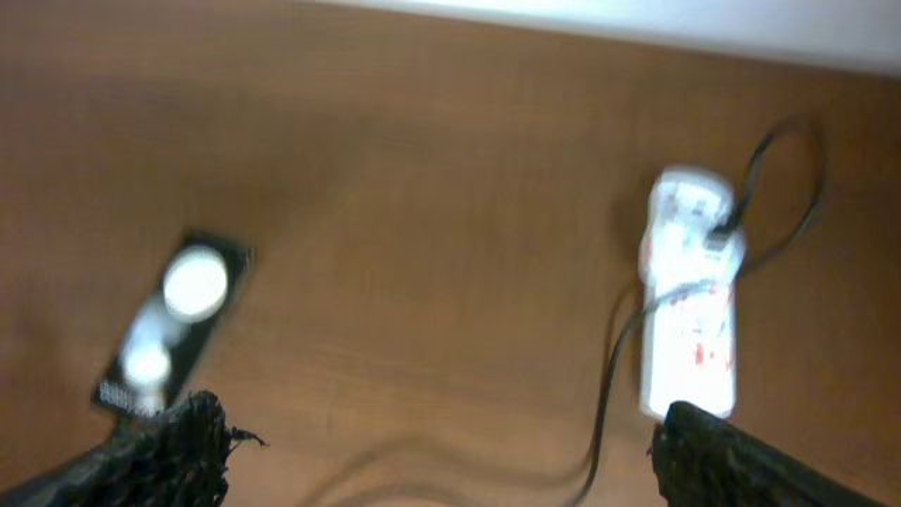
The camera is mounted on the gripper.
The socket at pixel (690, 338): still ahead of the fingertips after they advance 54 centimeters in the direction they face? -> nope
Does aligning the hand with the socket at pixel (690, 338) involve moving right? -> yep
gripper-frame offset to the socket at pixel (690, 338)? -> right by 19.1 centimeters; down by 14.0 centimeters; forward by 22.7 centimeters
